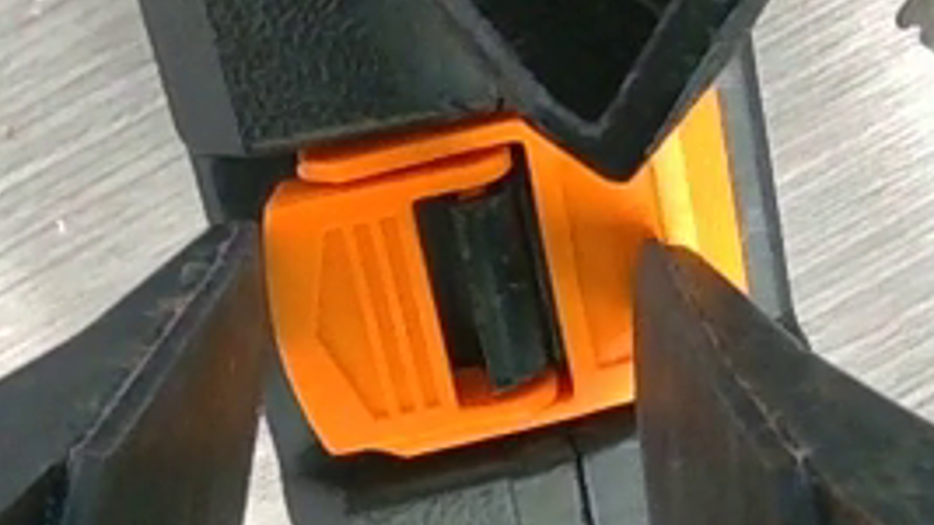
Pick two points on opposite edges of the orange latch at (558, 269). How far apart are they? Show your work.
Actual size ≈ 5.1 cm
Edges: (276, 318), (741, 239)
Apparent size = √((741 - 276)² + (318 - 239)²) = 472 px
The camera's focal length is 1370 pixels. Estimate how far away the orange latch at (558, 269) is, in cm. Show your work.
Distance = focal length · actual size / apparent size = 1370 · 5.1 / 472 = 14.8 cm
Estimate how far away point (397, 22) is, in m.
0.139
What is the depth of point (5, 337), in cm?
29.6
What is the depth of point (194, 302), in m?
0.119
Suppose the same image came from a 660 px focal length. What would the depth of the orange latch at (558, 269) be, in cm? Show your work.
Distance = focal length · actual size / apparent size = 660 · 5.1 / 472 = 7.1 cm
